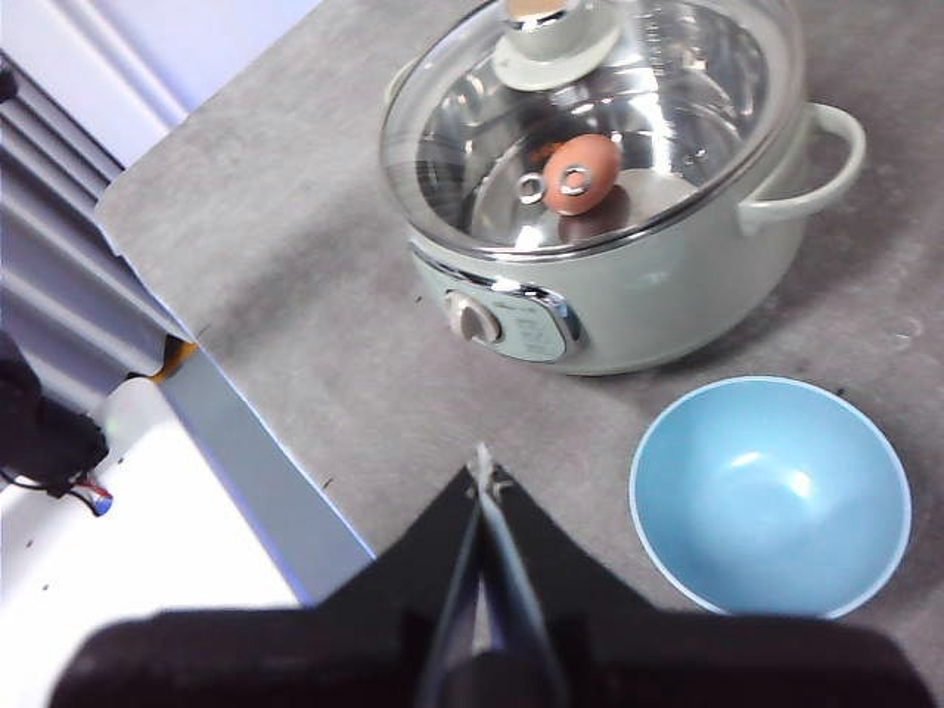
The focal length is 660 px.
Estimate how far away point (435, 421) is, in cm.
45.8
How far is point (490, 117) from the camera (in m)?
0.449
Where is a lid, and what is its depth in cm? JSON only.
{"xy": [689, 84], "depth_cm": 42.1}
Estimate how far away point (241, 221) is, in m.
0.658
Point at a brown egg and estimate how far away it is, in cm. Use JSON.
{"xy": [581, 168], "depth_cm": 41.1}
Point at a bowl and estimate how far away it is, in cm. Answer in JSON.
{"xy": [772, 500], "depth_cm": 35.0}
